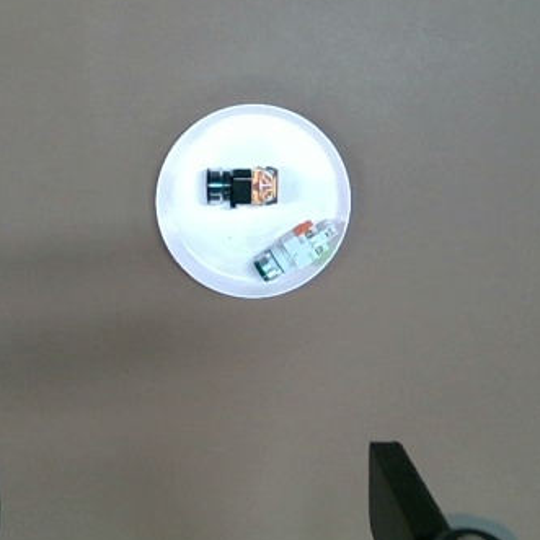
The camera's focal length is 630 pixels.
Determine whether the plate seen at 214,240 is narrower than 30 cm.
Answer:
yep
